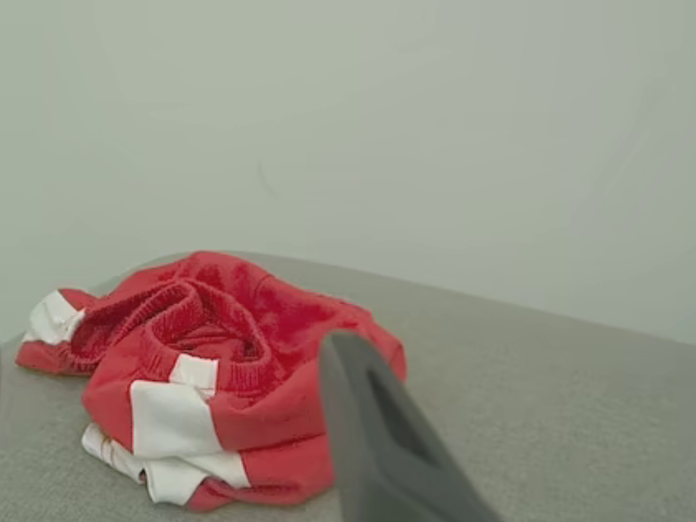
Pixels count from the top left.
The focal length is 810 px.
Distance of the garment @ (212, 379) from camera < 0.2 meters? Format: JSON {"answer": false}
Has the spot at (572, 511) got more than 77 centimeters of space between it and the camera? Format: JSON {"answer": false}
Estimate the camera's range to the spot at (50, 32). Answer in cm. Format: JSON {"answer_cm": 83}
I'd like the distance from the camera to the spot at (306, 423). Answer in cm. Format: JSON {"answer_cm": 34}
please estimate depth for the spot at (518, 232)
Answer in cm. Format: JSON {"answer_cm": 77}
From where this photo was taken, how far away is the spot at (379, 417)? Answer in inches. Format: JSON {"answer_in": 4}
